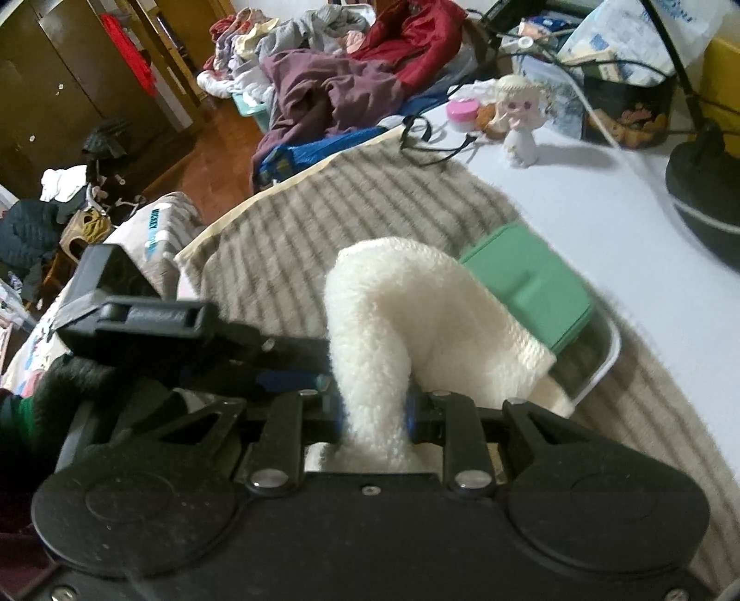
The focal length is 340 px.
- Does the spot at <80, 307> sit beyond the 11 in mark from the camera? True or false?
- False
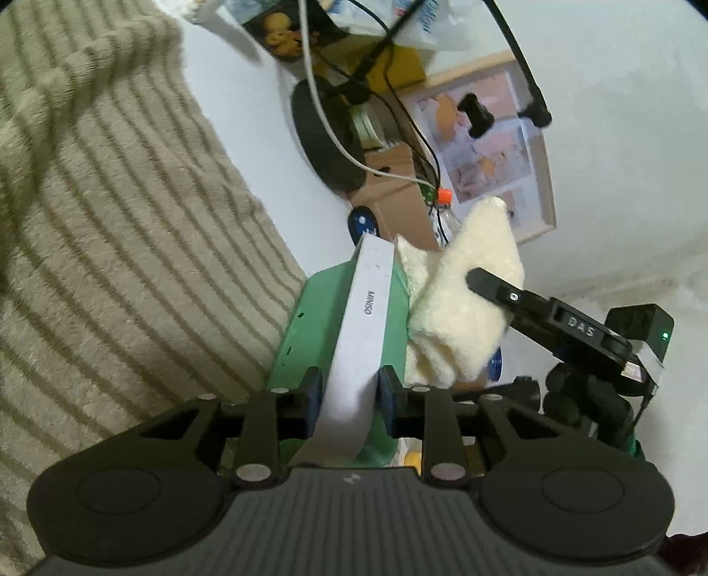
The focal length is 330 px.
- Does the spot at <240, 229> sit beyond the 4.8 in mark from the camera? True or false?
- True
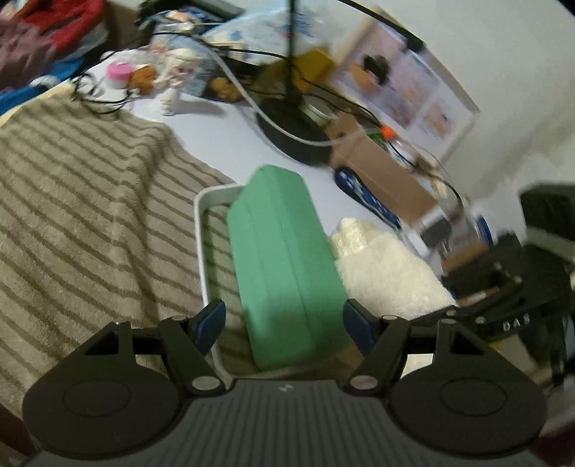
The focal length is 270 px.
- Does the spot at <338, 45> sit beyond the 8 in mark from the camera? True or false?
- True
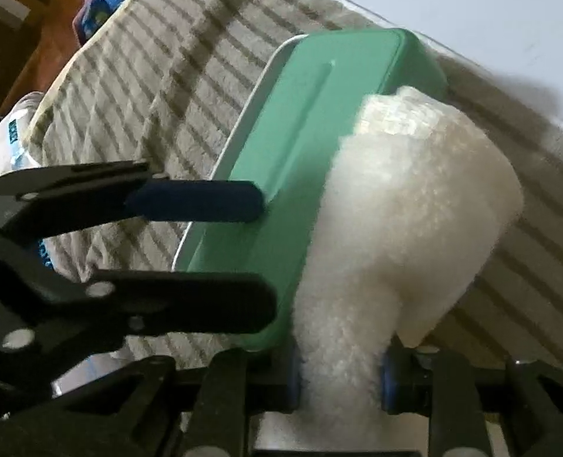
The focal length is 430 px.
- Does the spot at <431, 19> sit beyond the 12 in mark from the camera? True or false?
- False
